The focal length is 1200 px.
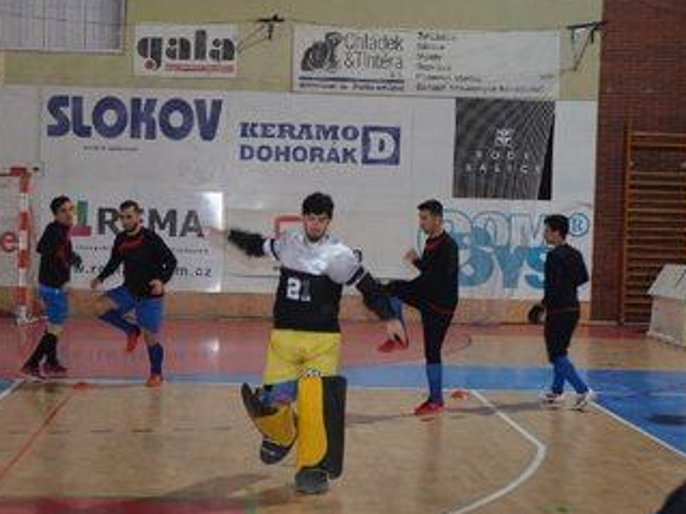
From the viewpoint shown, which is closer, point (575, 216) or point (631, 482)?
point (631, 482)

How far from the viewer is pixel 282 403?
8448mm

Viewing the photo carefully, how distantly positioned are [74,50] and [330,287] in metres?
14.8

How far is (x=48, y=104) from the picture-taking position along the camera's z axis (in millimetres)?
21652

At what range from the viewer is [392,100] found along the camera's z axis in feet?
73.3

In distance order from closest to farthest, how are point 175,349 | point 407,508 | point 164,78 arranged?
point 407,508, point 175,349, point 164,78

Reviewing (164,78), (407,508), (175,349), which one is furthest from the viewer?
(164,78)

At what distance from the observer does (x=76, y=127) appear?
21.7m

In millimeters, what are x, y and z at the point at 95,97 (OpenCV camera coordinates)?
(-4531, -2916, 21730)

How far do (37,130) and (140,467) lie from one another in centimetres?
1388

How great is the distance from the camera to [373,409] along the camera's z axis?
1212 cm

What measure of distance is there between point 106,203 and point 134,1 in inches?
147

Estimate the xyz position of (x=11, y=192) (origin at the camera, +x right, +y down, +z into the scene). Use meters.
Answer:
(-6.06, -1.19, 21.57)

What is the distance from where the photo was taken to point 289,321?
8328 mm

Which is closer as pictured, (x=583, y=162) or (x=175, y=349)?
(x=175, y=349)

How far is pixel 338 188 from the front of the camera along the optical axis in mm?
22202

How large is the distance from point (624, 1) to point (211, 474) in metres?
16.5

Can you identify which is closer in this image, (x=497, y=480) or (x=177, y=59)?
(x=497, y=480)

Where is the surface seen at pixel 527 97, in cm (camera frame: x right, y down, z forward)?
(342, -295, 2258)

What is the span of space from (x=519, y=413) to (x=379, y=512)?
4563mm

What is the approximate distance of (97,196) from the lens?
71.3ft

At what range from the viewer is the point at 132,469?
349 inches

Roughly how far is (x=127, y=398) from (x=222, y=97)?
10.8 metres
